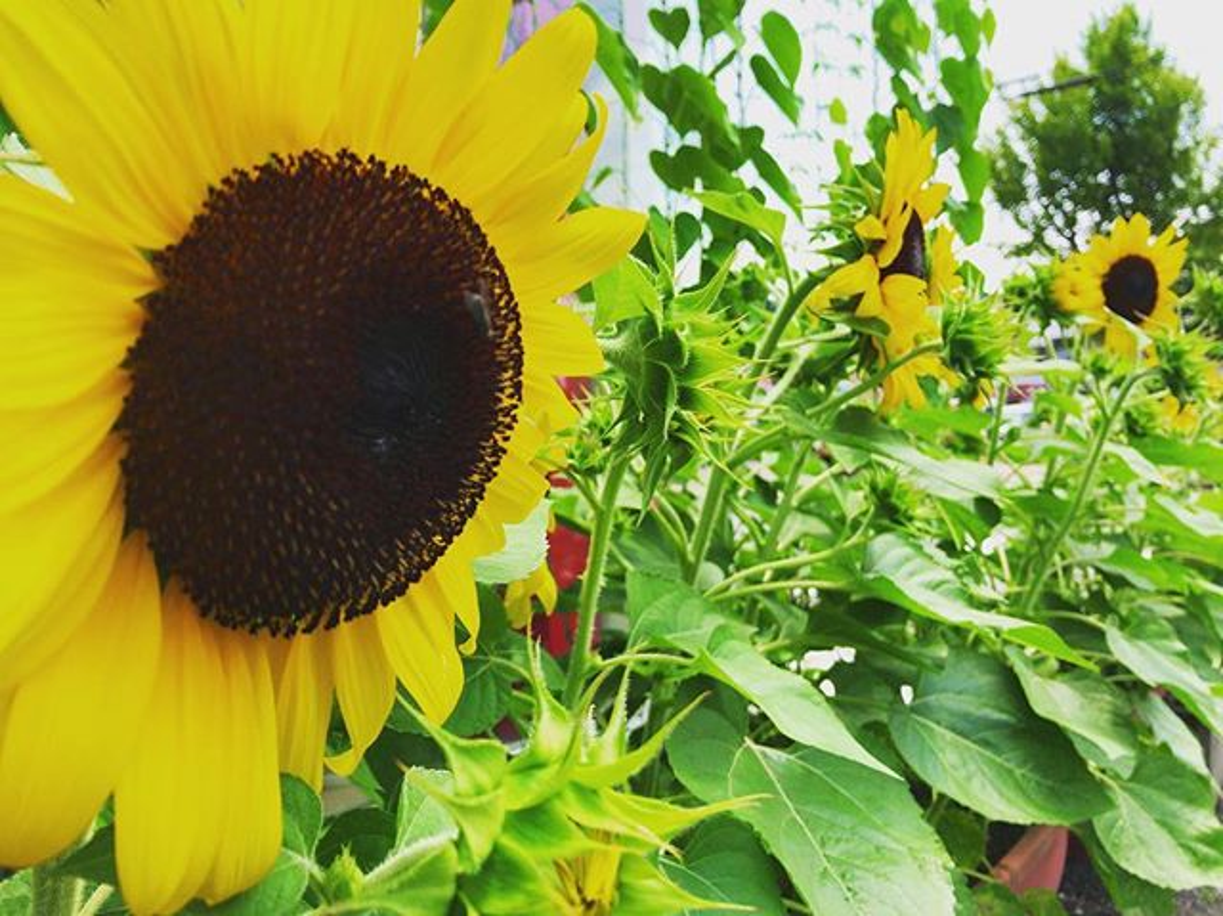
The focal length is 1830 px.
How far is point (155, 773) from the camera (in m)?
0.42
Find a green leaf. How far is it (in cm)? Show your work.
Position in the image: (738, 664)
Opposite edges: (629, 580), (889, 773)
Apparent span = √((889 - 629)² + (773 - 580)²) = 324 px
Actual span ≈ 10.7 cm
Depth = focal length × actual span / apparent span = 1830 × 10.7 / 324 = 60.4 cm
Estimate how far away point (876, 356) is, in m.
0.76
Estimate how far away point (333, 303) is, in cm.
43.6
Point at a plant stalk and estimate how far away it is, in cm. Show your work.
Position in the image: (738, 440)
Opposite edges: (688, 570), (811, 276)
Apparent span = √((811 - 688)² + (570 - 276)²) = 319 px
Actual span ≈ 13.3 cm
Depth = focal length × actual span / apparent span = 1830 × 13.3 / 319 = 76.3 cm
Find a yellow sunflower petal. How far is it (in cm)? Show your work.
Position in the image: (245, 773)
Opposite edges: (241, 890), (251, 637)
Apparent span = √((251 - 241)² + (890 - 637)²) = 253 px
Actual span ≈ 6.0 cm
Depth = focal length × actual span / apparent span = 1830 × 6.0 / 253 = 43.4 cm
